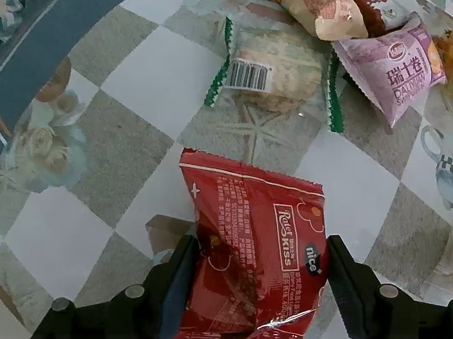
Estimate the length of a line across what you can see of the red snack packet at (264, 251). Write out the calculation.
Real size ≈ 5.1 cm
Edge pixels: (200, 248), (327, 255)
Size in pixels = sqrt((327 - 200)^2 + (255 - 248)^2) = 127 px
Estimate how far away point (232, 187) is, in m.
0.10
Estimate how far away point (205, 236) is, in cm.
9.7
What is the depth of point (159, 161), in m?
0.14
